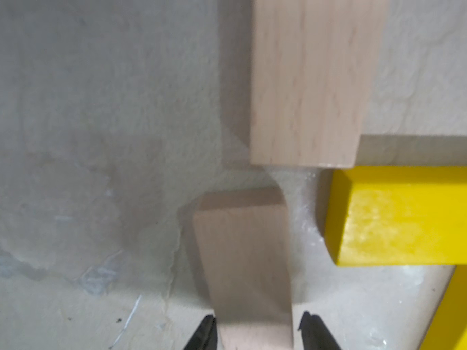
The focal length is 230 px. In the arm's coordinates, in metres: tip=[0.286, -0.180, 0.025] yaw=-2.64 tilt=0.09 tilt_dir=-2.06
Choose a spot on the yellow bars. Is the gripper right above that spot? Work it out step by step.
Yellow bars: pixel (460, 218)
Where the gripper would land: (267, 327)
Error right in the picture ≈ 0.060 m
Error up in the picture ≈ 0.051 m
Picture right, in the arm's axes = (cos(yaw), sin(yaw)) = (cos(-2.64), sin(-2.64)) = (-0.877, -0.481)
Picture up, in the arm's axes = (-sin(yaw), cos(yaw)) = (0.481, -0.877)
Move = error right × picture right + error up × picture up = 0.060 × (-0.877, -0.481) + 0.051 × (0.481, -0.877) = (-0.028, -0.074) m
Target = tip + move = (0.286, -0.180) + (-0.028, -0.074) = (0.258, -0.254) m
Distance to move = √((-0.028)² + (-0.074)²) = 0.079 m
Lined up (within 0.02 m)? 0.079 ≥ 0.02, so no
